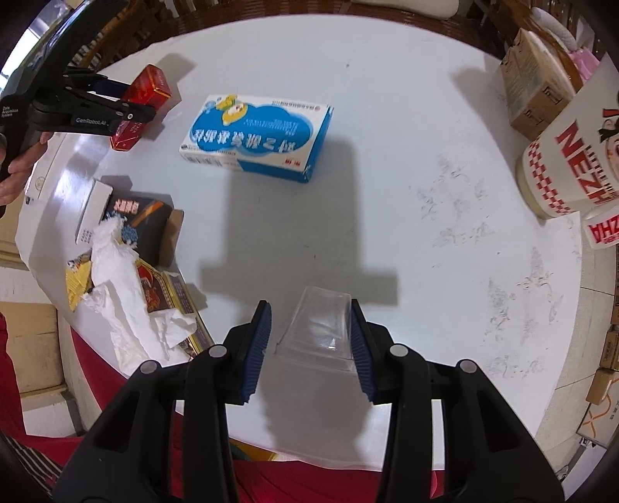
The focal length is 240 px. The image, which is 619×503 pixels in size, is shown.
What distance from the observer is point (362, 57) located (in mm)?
168

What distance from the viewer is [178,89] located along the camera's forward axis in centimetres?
19.0

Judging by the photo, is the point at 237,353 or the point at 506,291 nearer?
the point at 237,353

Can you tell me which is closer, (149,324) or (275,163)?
(149,324)

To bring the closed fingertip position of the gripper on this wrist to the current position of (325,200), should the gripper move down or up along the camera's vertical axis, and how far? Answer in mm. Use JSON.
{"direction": "up", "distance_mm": 67}

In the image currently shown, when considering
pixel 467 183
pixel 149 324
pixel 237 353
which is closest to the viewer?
pixel 237 353

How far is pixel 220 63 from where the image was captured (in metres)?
0.19

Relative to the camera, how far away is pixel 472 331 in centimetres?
12.7

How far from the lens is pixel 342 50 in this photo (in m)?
0.17

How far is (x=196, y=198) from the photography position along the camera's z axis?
0.17m

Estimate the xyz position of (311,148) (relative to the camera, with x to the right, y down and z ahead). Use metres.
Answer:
(0.001, -0.066, 0.147)

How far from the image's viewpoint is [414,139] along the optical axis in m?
0.15

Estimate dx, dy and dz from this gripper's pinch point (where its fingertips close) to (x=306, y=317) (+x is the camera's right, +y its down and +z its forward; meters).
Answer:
(-0.003, 0.003, 0.005)

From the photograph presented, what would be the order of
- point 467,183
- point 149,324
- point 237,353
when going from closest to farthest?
1. point 237,353
2. point 149,324
3. point 467,183

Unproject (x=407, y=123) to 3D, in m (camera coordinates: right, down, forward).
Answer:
(0.074, -0.095, 0.153)

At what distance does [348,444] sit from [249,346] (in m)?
0.13

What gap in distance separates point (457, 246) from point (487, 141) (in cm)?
10.2

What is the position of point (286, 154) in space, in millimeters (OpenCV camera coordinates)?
(-15, -62, 147)

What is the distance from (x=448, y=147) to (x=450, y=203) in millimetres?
47

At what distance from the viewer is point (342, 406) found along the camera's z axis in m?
0.13

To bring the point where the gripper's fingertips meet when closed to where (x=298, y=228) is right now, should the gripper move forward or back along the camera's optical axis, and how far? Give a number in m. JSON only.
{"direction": "forward", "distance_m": 0.022}

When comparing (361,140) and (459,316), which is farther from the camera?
(361,140)

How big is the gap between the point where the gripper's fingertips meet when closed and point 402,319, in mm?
57

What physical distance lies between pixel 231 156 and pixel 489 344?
0.23 m

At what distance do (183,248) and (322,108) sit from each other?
0.479ft

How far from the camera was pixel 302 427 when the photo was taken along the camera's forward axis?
132 millimetres

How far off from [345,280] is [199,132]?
0.16 metres
